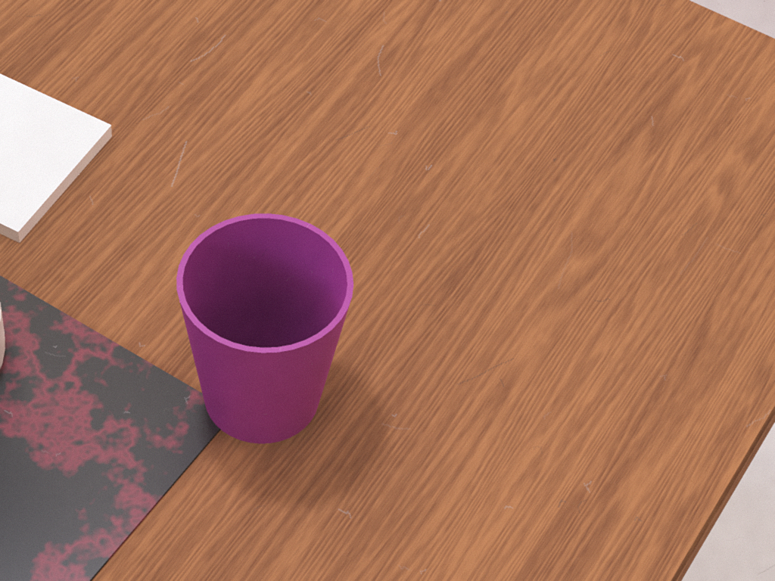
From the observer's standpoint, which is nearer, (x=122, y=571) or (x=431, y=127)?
(x=122, y=571)

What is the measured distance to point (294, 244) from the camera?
1020mm

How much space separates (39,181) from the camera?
113.3 cm

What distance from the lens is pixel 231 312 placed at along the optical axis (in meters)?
1.050

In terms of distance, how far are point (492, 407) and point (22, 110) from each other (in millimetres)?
325

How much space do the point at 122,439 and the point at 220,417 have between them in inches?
2.07

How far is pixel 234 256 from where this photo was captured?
1024mm

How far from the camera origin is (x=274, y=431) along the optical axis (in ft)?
3.394

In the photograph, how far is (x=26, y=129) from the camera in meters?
1.155

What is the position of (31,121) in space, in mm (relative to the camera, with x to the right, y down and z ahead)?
(-203, -97, 1160)

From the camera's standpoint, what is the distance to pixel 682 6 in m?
1.267

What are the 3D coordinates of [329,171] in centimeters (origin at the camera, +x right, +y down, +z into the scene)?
(-3.3, -6.8, 116.4)

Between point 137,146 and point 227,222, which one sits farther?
point 137,146

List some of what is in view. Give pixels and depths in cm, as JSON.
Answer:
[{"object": "cup", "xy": [263, 307], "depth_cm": 105.5}]

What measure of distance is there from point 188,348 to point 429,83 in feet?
0.790

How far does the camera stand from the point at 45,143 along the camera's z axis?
3.773 ft

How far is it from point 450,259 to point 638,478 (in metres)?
0.169

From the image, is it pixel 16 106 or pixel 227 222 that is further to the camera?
pixel 16 106
